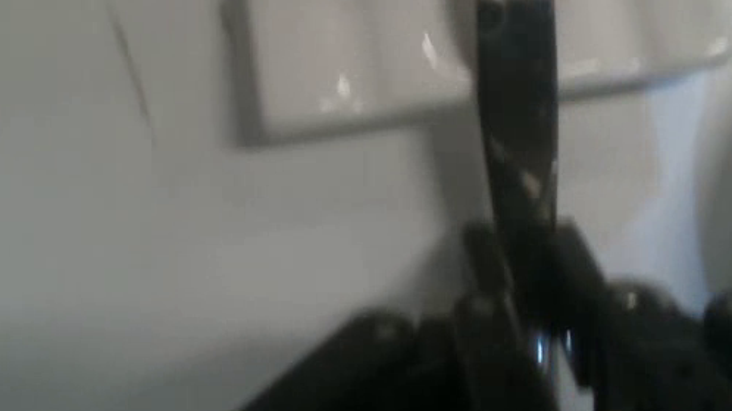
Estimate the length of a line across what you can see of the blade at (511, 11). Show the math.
Actual span ~ 1.5 cm
Edges: (476, 12), (553, 10)
Span in pixels = sqrt((553 - 476)**2 + (12 - 10)**2) = 77 px
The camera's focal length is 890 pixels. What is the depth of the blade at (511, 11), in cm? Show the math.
Depth = focal length * actual span / span in pixels = 890 * 1.5 / 77 = 17.3 cm
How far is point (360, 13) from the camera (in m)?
0.191
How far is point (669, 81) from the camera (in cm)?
20.9
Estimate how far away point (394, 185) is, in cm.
20.9
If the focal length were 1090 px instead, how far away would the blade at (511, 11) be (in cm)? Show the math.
Depth = focal length * actual span / span in pixels = 1090 * 1.5 / 77 = 21.2 cm
